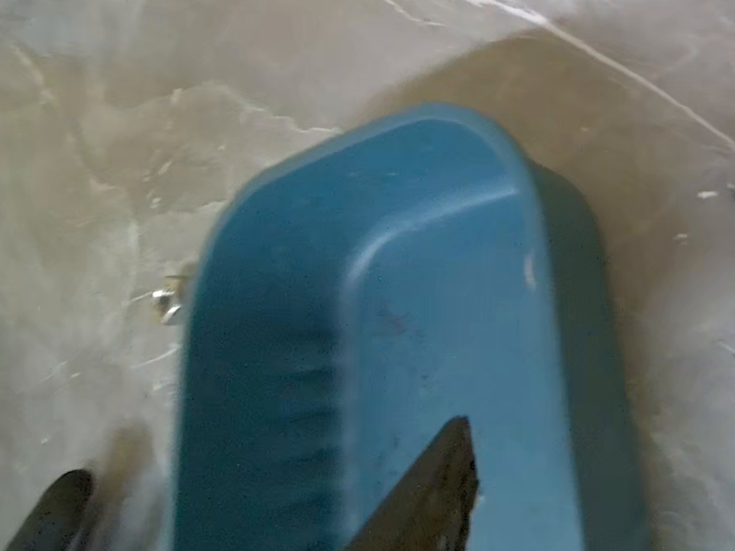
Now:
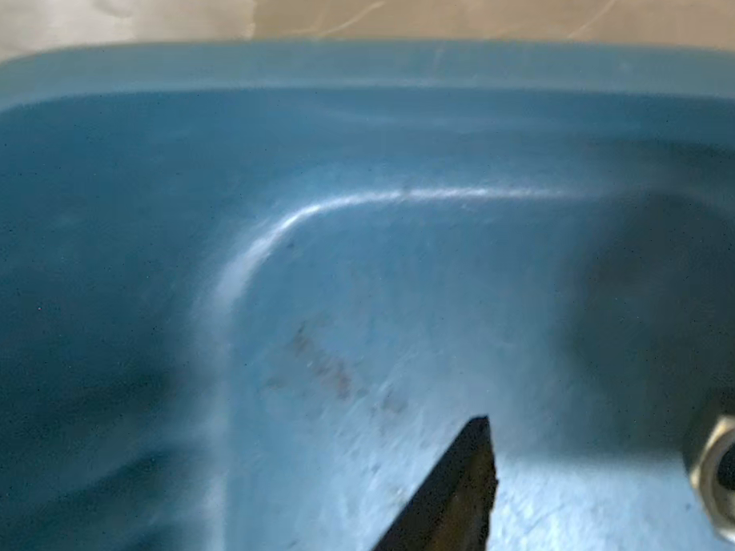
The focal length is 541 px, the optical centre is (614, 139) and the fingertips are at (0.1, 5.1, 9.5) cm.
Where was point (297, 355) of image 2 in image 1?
[381, 318]
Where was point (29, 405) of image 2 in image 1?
[274, 328]
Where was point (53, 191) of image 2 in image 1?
[272, 233]
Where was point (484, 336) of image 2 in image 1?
[455, 289]
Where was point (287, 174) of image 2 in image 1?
[367, 228]
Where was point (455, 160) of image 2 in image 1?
[428, 200]
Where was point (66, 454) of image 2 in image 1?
[286, 354]
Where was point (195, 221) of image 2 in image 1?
[335, 258]
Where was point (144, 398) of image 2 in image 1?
[322, 341]
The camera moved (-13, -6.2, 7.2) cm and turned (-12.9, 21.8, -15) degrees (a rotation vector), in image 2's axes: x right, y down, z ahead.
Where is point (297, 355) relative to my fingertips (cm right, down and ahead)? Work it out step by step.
In image 1: (381, 318)
Lens distortion: small
With the camera's turn undone = (381, 318) rotated by (12.9, -21.8, 15) degrees = (54, 110)
Shift in y = 110 - 355 = -245 px
Pixels from centre = 110 - 139 = -29 px
Depth = (focal length × move down - pixels from centre × move ahead) / shift = (541 × (-6.2) - (-29) × 7.2) / (-245) = (-3354.2 - (-208.8)) / (-245) = -3145.4 / (-245) = 12.8 cm
Right of the camera ≈ -7.5 cm
Down from the camera ≈ 4.8 cm
Offset = (right, down, depth) - fingertips = (-7.5, 4.8, 12.8) - (0.1, 5.1, 9.5) = (-7.6, -0.3, 3.3) cm
Would the fingertips close on that exact spot? no
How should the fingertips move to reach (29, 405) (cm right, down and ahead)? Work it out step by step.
In image 1: (274, 328)
Lens distortion: small
With the camera's turn undone = (274, 328) rotated by (12.9, -21.8, 15) degrees = (-142, 89)
Shift in y = 89 - 405 = -316 px
Pixels from centre = 89 - 139 = -50 px
Depth = (focal length × move down - pixels from centre × move ahead) / shift = (541 × (-6.2) - (-50) × 7.2) / (-316) = (-3354.2 - (-360)) / (-316) = -2994.2 / (-316) = 9.5 cm
Right of the camera ≈ -10.3 cm
Down from the camera ≈ 4.3 cm
Offset = (right, down, depth) - fingertips = (-10.3, 4.3, 9.5) - (0.1, 5.1, 9.5) = (-10.4, -0.8, 0.0) cm
Would the fingertips close on that exact spot? no
